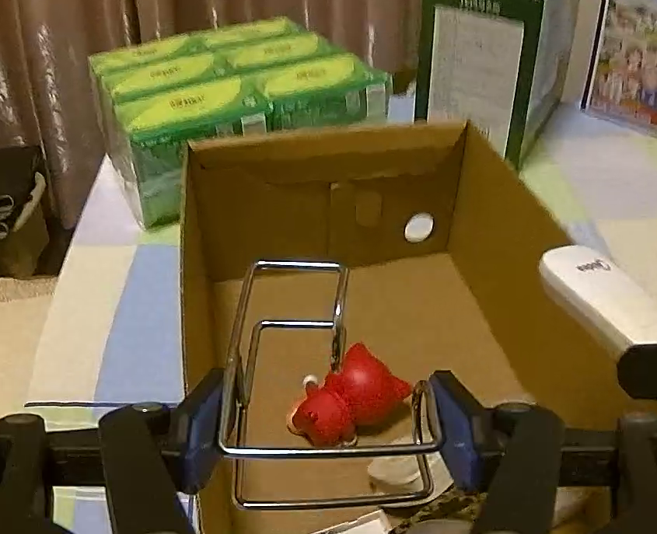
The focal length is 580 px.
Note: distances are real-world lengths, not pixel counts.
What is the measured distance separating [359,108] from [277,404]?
30.7 centimetres

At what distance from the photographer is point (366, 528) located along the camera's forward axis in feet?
0.99

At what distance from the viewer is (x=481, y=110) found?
569mm

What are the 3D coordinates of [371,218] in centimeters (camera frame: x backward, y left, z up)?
(-44.6, -3.3, 3.8)

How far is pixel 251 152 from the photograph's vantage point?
1.292 feet

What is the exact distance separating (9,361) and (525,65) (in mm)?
746

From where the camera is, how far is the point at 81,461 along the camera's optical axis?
0.09 m

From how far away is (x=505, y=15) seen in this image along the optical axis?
1.629ft

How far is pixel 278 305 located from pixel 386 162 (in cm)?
13.6

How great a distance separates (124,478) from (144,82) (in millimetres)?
527

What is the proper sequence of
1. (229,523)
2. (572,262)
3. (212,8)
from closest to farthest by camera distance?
(572,262), (229,523), (212,8)

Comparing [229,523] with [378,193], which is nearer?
[229,523]

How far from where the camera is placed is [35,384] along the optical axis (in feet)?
1.25

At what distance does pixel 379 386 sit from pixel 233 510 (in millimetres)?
114

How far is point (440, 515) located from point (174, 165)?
1.142 feet

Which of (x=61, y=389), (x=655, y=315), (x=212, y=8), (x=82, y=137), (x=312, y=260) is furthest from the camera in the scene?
(x=82, y=137)

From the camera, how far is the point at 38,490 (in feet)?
0.23

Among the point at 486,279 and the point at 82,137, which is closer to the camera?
the point at 486,279

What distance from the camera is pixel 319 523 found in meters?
0.31

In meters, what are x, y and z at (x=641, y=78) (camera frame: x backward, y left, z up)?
(-0.654, -0.411, 0.244)

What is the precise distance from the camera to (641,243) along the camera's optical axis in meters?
0.51

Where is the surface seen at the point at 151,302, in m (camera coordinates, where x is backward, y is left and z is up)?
(-0.447, 0.140, -0.029)

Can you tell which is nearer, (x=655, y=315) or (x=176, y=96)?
(x=655, y=315)
